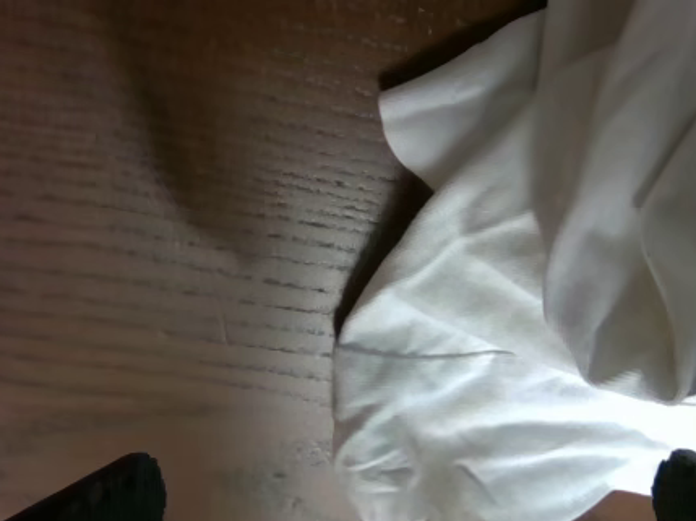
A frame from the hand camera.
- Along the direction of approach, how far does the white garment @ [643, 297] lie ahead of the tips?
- 0.011 meters.
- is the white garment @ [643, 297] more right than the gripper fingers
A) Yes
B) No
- A) Yes
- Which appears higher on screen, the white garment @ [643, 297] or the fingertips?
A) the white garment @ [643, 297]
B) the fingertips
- A) the white garment @ [643, 297]
